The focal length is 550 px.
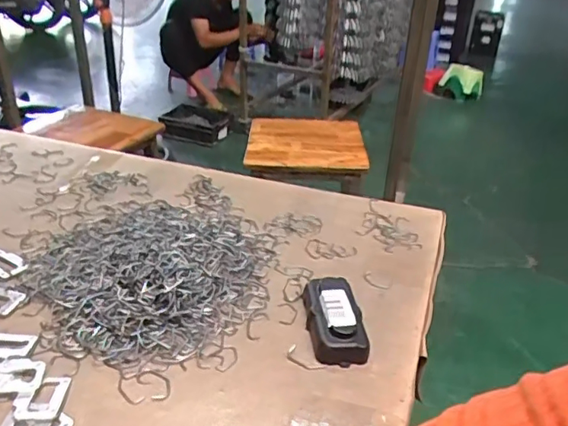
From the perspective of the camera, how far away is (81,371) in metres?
0.484

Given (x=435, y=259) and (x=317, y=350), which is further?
(x=435, y=259)

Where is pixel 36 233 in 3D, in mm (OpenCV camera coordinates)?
(-304, 26, 673)

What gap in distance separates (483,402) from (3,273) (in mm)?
513

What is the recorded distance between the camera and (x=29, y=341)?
50.9cm

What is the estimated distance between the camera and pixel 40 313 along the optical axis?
0.546 metres

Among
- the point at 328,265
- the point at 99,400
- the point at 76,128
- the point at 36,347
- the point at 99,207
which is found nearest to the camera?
the point at 99,400

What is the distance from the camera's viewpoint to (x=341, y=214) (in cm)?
74.4

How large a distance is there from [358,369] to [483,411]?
237 millimetres

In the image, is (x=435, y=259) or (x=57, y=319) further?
(x=435, y=259)

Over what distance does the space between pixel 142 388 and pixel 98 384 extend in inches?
1.55

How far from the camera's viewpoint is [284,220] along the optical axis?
71.8cm

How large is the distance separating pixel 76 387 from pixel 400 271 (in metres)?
0.365

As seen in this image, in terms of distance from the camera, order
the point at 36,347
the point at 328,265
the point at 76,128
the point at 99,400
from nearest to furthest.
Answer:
the point at 99,400 < the point at 36,347 < the point at 328,265 < the point at 76,128

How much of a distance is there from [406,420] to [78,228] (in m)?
0.454

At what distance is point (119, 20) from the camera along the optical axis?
7.667 feet

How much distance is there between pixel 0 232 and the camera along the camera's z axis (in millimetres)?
677

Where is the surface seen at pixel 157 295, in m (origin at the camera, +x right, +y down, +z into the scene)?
(-0.127, 0.083, 0.548)

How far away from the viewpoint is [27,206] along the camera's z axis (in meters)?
0.730

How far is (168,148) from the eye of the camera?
2.739 m

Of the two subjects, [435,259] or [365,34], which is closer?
[435,259]

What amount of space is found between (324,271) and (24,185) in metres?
0.454

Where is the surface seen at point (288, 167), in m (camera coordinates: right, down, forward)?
(0.012, -0.107, 1.293)
